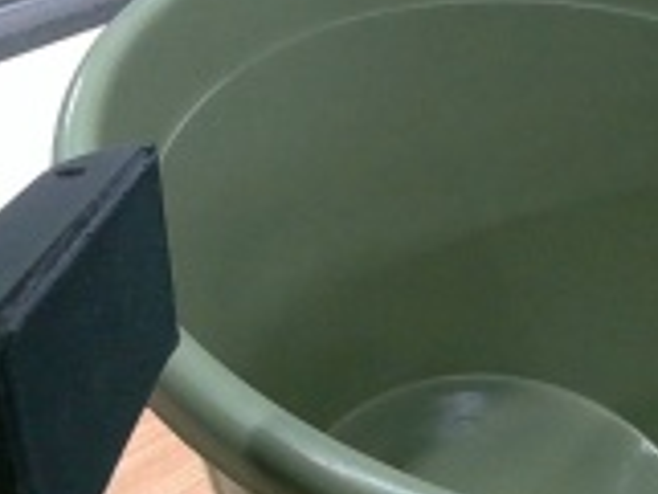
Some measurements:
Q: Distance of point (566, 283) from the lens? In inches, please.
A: 12.7in
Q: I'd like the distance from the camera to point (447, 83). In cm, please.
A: 27.9cm
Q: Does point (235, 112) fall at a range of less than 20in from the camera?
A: yes
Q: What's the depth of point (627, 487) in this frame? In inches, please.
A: 12.9in
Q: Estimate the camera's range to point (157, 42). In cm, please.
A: 20.6cm
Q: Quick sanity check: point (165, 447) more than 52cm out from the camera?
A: no
